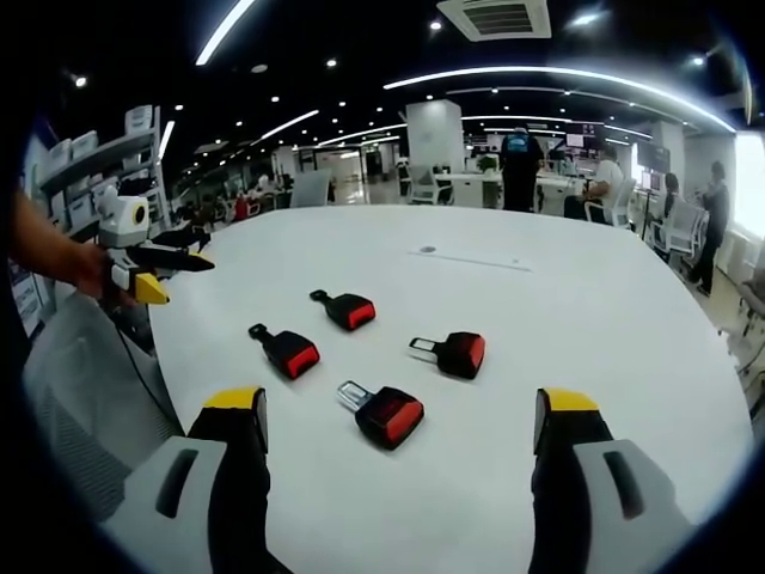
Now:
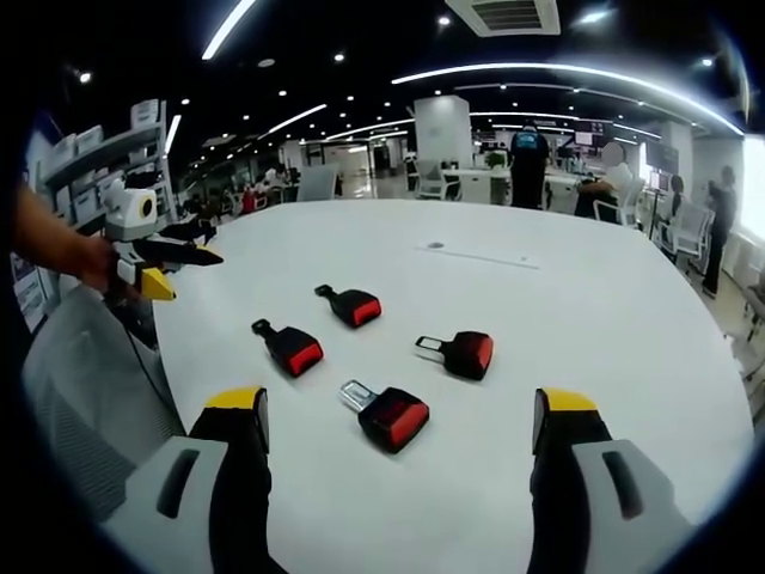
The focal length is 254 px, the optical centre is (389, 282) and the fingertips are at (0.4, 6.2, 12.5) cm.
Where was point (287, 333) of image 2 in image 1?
[284, 336]
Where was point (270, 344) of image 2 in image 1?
[267, 348]
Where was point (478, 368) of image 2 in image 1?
[471, 367]
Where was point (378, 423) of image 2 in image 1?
[374, 421]
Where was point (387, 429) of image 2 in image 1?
[383, 426]
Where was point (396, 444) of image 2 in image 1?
[392, 441]
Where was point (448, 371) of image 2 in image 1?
[442, 370]
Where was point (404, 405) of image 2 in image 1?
[399, 404]
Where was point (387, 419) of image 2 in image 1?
[383, 417]
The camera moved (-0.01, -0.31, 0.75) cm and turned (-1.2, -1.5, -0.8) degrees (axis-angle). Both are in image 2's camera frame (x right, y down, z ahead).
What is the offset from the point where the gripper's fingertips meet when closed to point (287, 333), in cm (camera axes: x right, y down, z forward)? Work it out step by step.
Match in image 1: (284, 336)
Lens distortion: small
Corrected for the turn = (284, 336) rotated by (1.2, 1.5, 0.8) degrees = (291, 329)
Shift in x = 291 − 287 = 4 px, too small to triangulate
Depth by eye ≈ 31.4 cm
Right of the camera ≈ -13.6 cm
Down from the camera ≈ 6.7 cm
From the fingertips = (right, down, depth) − fingertips = (-13.6, 6.7, 31.4) − (0.4, 6.2, 12.5) = (-14.0, 0.5, 18.9) cm
Between the fingers? no
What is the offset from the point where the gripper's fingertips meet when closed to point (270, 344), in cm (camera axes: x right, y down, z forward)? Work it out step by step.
Match in image 1: (267, 348)
Lens distortion: too large to triangulate
Depth by eye ≈ 29.6 cm
Right of the camera ≈ -15.4 cm
Down from the camera ≈ 8.0 cm
From the fingertips = (right, down, depth) − fingertips = (-15.4, 8.0, 29.6) − (0.4, 6.2, 12.5) = (-15.8, 1.8, 17.1) cm
Between the fingers? no
